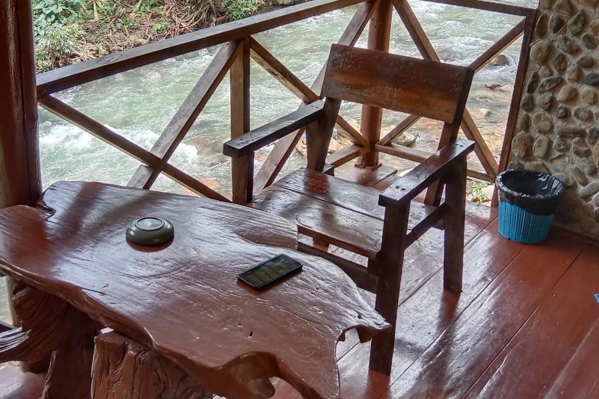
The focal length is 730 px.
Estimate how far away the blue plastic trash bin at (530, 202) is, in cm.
313.1
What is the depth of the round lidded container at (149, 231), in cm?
177.4
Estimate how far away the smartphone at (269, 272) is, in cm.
164.6
